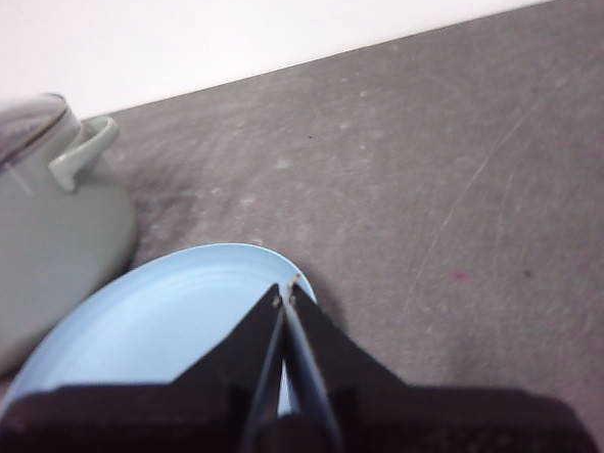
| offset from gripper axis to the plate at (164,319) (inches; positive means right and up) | (-3.4, -4.8) |
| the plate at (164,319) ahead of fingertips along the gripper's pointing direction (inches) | 6.3 |
